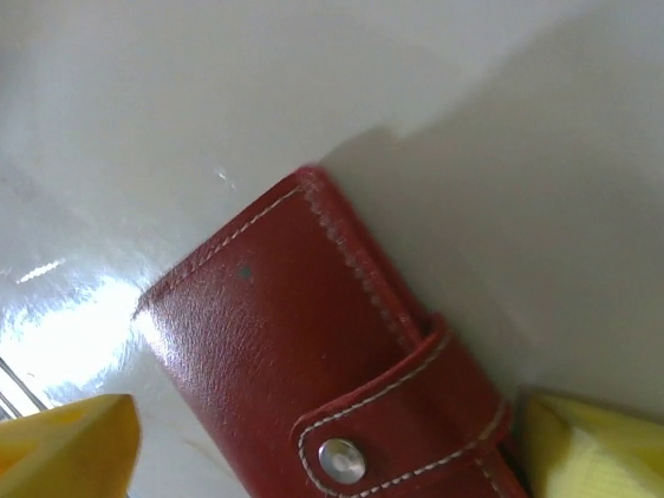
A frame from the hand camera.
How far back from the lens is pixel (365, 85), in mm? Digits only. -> 89
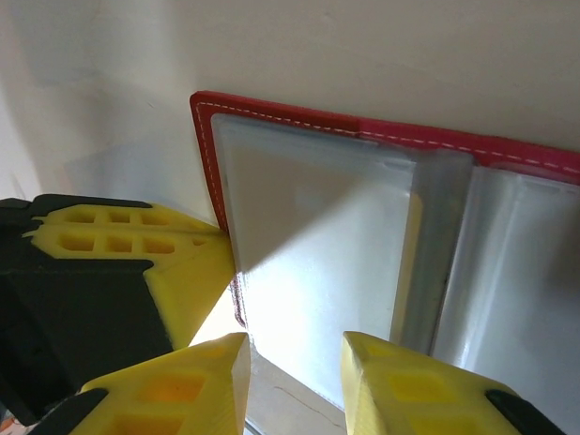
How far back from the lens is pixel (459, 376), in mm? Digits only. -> 67
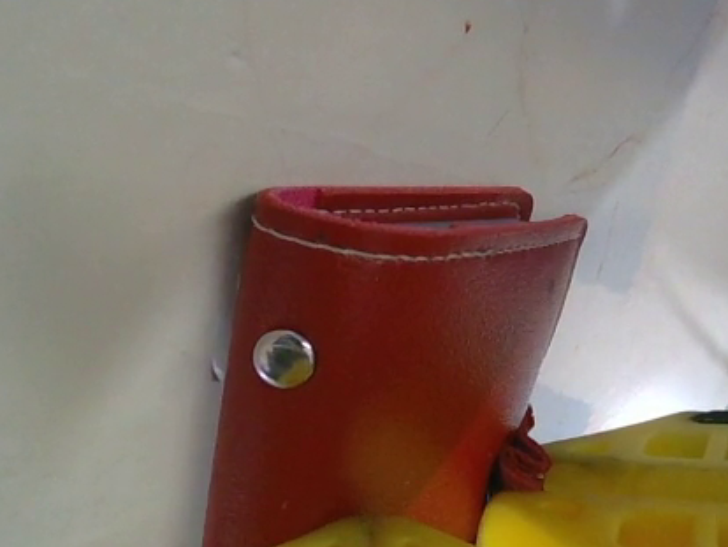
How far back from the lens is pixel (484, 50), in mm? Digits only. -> 107
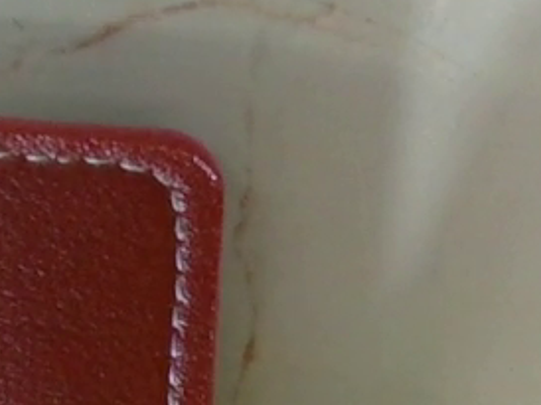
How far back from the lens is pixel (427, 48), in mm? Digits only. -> 69
